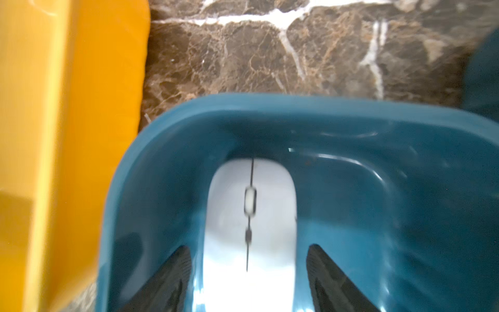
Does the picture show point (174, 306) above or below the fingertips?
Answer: below
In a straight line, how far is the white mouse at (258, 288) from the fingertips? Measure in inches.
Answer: 0.7 in
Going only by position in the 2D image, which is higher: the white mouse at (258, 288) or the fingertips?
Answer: the fingertips
